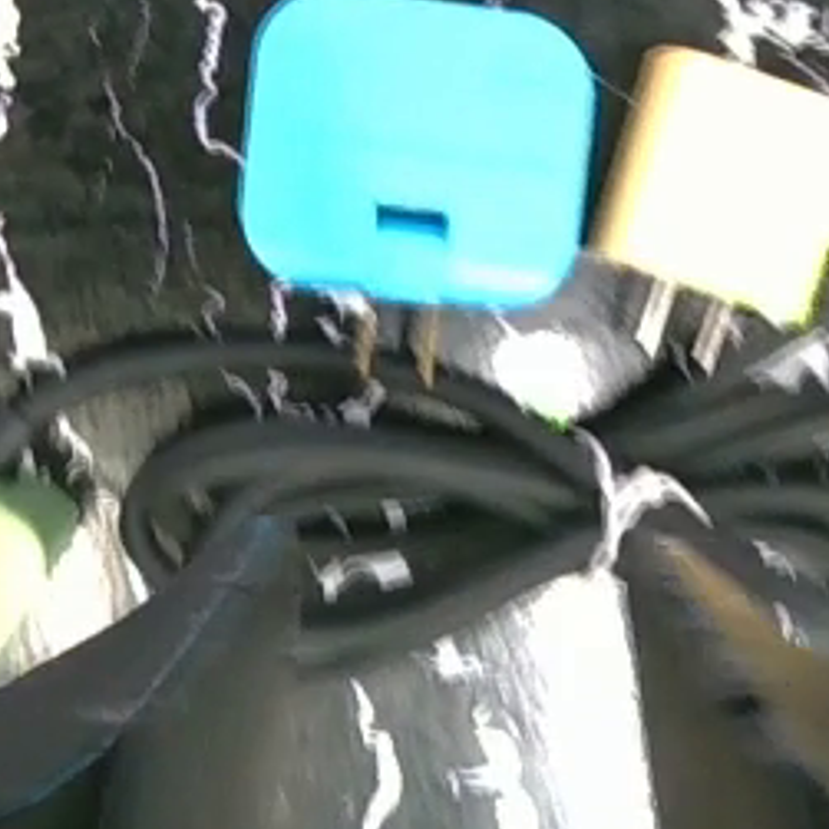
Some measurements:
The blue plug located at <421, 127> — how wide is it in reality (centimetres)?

About 6.3 centimetres across.

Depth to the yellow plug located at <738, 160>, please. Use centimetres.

About 24.7 centimetres from the camera.

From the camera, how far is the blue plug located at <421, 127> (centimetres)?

Roughly 24.1 centimetres from the viewpoint.

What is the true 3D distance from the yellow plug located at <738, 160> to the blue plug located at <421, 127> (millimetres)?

It comes to 61 millimetres.

